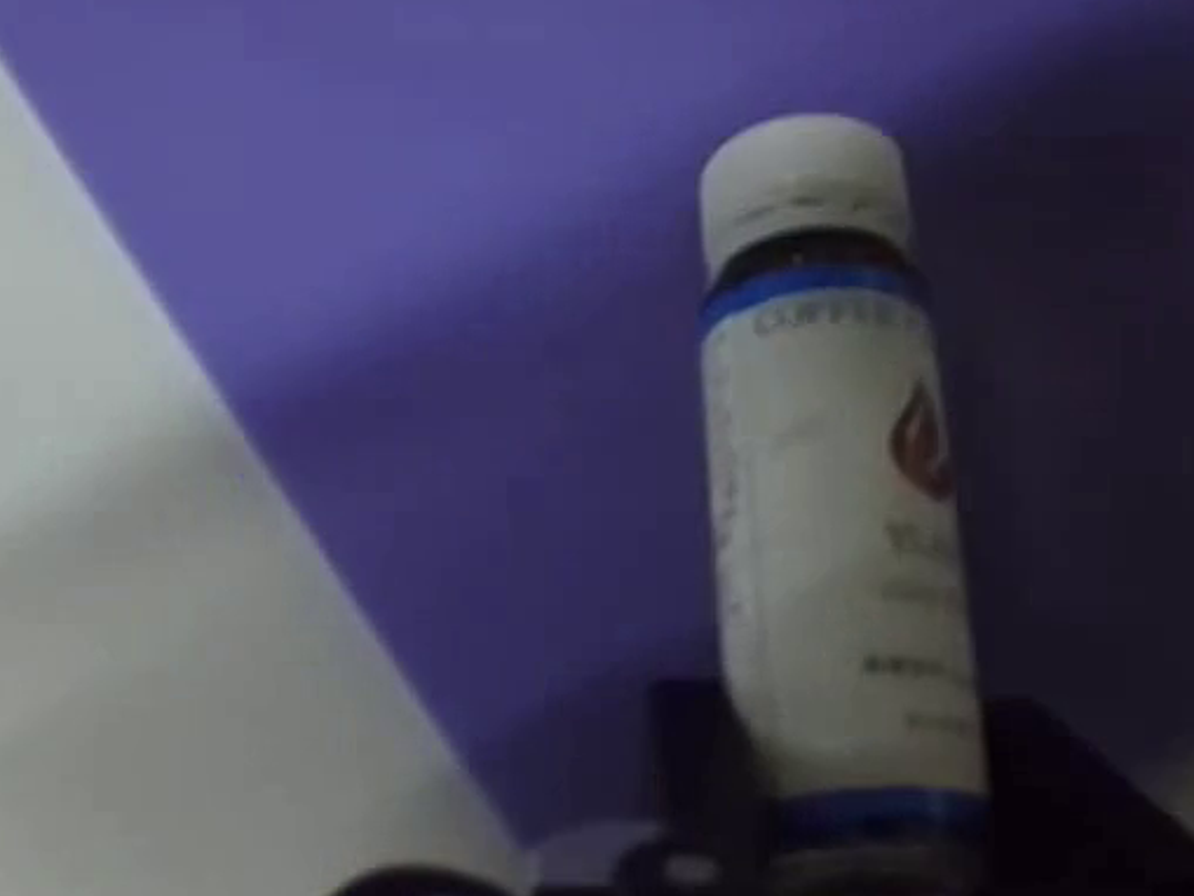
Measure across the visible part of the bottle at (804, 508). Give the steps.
True size ≈ 2.2 cm
Edges: (714, 518), (954, 492)
Size in the image = √((954 - 714)² + (518 - 492)²) = 241 px
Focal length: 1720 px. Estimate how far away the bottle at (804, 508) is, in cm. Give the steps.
Distance from the camera = focal length · true size / size in the image = 1720 · 2.2 / 241 = 15.7 cm
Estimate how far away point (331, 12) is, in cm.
21.4
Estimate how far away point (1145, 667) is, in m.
0.197
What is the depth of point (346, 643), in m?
0.196
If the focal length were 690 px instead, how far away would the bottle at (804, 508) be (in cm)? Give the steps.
Distance from the camera = focal length · true size / size in the image = 690 · 2.2 / 241 = 6.3 cm
